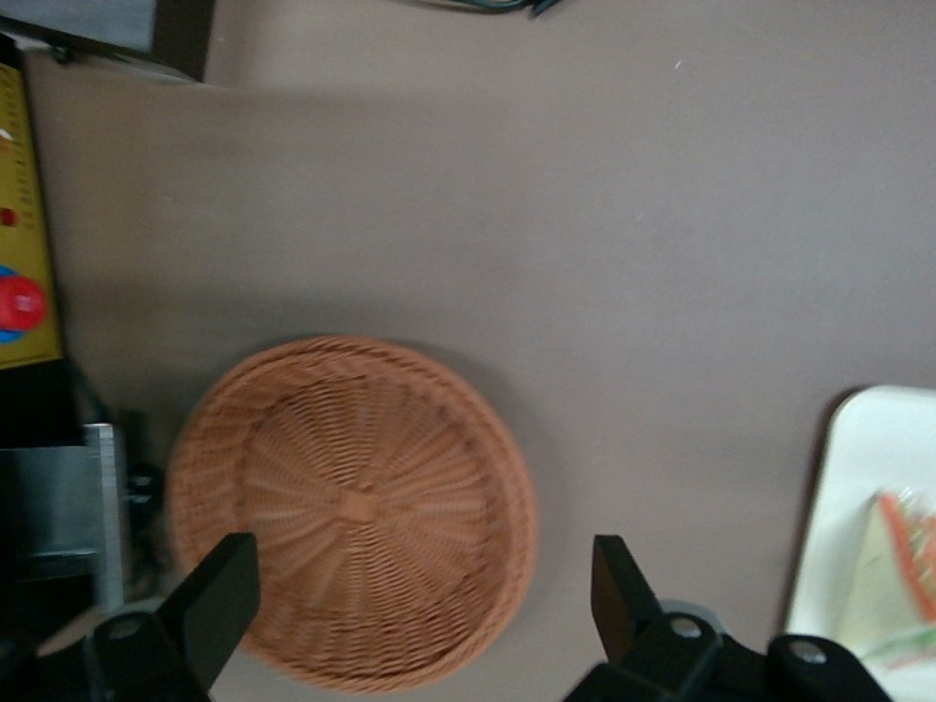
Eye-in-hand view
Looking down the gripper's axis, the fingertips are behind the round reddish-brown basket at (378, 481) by 297 mm.
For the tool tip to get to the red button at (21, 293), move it 317 mm left, 58 mm up and 265 mm forward.
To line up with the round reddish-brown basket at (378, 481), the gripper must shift left.
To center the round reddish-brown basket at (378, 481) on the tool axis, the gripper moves 65 mm left and 101 mm down.
